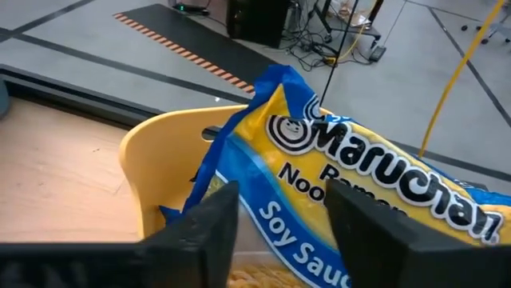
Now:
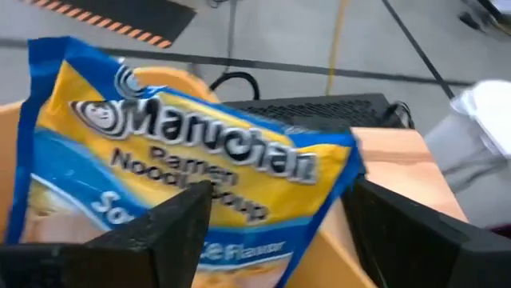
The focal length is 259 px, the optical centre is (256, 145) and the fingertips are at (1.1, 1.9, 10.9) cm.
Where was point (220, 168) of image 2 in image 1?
[387, 204]
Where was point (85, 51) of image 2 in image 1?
[296, 79]
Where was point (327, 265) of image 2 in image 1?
out of view
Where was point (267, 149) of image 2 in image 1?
[450, 196]
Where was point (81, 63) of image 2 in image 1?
[289, 87]
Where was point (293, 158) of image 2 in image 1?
[475, 212]
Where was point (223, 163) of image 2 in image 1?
[392, 199]
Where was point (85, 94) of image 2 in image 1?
[282, 111]
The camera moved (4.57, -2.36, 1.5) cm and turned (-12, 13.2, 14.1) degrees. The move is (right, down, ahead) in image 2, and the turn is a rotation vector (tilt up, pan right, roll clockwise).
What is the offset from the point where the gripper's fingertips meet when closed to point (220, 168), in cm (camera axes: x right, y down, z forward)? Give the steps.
Match in image 1: (387, 204)
Lens distortion: small
With the camera's turn undone = (387, 204) rotated by (12, -13.2, -14.1) degrees = (321, 123)
Shift in x = 321 − 220 = 101 px
Pixels from centre = 321 − 256 = 65 px
Depth = (focal length × move right − pixels from centre × move ahead) ÷ shift = (259 × 4.57 − 65 × 1.5) ÷ 101 = (1183.63 − 97.5) ÷ 101 = 1086.13 ÷ 101 = 10.8 cm
Right of the camera = (x − centre x) × depth ÷ focal length = (220 − 256) × 10.8 ÷ 259 = -1.5 cm
Down from the camera = (y − centre y) × depth ÷ focal length = (168 − 145) × 10.8 ÷ 259 = 1.0 cm
From the fingertips = (right, down, depth) − fingertips = (-1.5, 1.0, 10.8) − (1.1, 1.9, 10.9) = (-2.6, -0.9, -0.1) cm
Would closing now pinch that exact spot? maybe
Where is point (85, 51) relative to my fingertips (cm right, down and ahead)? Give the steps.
Match in image 1: (296, 79)
Lens distortion: small
With the camera's turn undone = (296, 79) rotated by (12, -13.2, -14.1) degrees = (211, 16)
Shift in x = 211 − 85 = 126 px
Pixels from centre = 211 − 256 = -45 px
Depth = (focal length × move right − pixels from centre × move ahead) ÷ shift = (259 × 4.57 − (-45) × 1.5) ÷ 126 = (1183.63 − (-67.5)) ÷ 126 = 1251.13 ÷ 126 = 9.9 cm
Right of the camera = (x − centre x) × depth ÷ focal length = (85 − 256) × 9.9 ÷ 259 = -6.5 cm
Down from the camera = (y − centre y) × depth ÷ focal length = (51 − 145) × 9.9 ÷ 259 = -3.6 cm
From the fingertips = (right, down, depth) − fingertips = (-6.5, -3.6, 9.9) − (1.1, 1.9, 10.9) = (-7.6, -5.5, -1.0) cm
Would closing now pinch that exact spot? no
